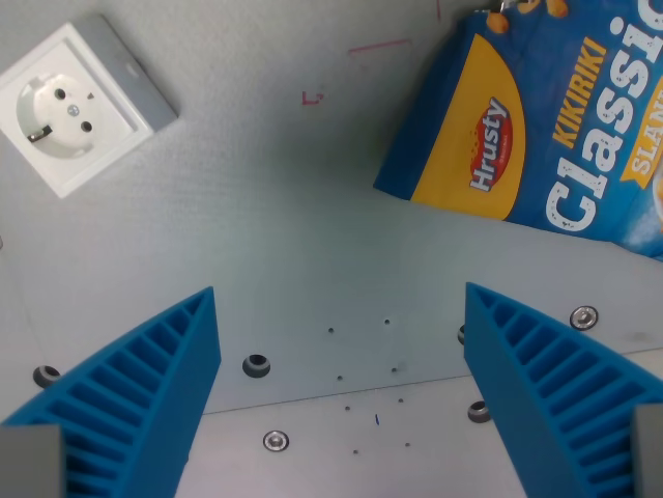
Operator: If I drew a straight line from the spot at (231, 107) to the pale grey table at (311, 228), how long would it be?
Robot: 8.4 cm.
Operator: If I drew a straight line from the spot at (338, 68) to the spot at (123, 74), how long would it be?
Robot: 11.0 cm.
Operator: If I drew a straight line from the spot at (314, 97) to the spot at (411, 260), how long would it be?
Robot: 11.5 cm.
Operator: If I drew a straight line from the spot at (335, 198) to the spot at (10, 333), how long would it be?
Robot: 22.3 cm.
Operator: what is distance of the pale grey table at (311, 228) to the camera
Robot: 37.6 cm.
